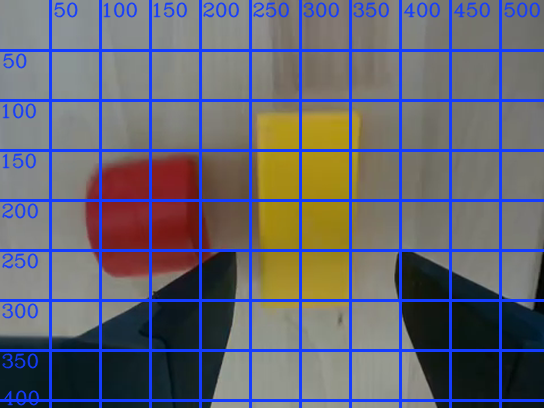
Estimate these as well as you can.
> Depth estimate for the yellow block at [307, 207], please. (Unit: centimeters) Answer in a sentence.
From where the picture was taken, the yellow block at [307, 207] is about 11.1 centimetres away.
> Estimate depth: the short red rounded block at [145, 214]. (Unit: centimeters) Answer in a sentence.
The short red rounded block at [145, 214] lies at roughly 11.4 centimetres from the camera.
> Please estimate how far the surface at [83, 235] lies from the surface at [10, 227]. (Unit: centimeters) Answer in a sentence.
As the crow flies, the surface at [83, 235] to the surface at [10, 227] is 2.7 centimetres.
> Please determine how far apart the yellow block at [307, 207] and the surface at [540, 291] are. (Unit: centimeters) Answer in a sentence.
Going straight from the yellow block at [307, 207] to the surface at [540, 291] covers 11.2 centimetres.
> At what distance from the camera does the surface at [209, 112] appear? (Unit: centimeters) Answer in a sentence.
The range from the camera to the surface at [209, 112] is 13.4 centimetres.
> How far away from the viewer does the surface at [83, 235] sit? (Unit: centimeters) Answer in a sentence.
The surface at [83, 235] lies at roughly 14.4 centimetres from the camera.
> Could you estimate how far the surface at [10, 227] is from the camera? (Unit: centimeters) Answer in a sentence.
The z-distance from the camera to the surface at [10, 227] is 14.2 centimetres.
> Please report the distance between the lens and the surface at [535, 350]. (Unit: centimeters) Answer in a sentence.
The picture puts the surface at [535, 350] at a depth of 5.4 centimetres.
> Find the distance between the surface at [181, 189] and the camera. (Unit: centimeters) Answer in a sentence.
Looking through the camera, the surface at [181, 189] is about 11.5 centimetres away.
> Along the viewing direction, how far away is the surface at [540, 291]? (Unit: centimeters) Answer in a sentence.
The surface at [540, 291] appears at a camera distance of 14.7 centimetres.
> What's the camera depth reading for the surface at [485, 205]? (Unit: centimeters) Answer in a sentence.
The surface at [485, 205] has a depth from the camera of 14.4 centimetres.
